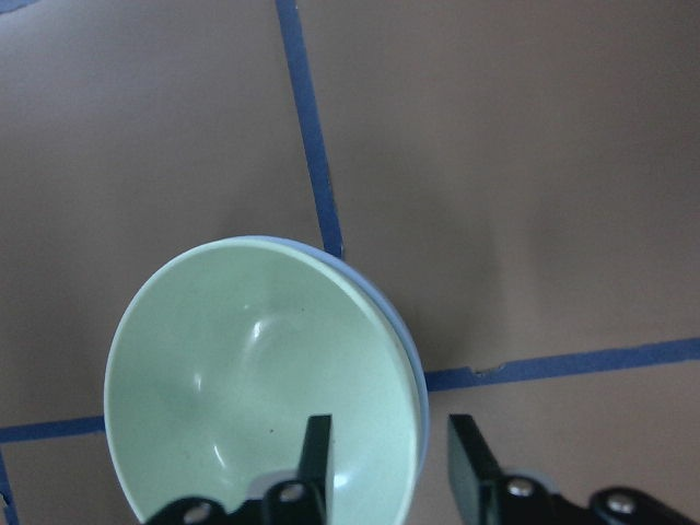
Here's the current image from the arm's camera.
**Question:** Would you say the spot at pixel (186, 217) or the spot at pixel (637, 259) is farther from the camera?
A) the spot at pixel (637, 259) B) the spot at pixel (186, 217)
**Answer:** B

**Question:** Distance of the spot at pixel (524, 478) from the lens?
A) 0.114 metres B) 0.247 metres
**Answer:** A

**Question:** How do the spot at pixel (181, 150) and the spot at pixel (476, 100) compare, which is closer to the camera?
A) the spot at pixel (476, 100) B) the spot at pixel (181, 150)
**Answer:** A

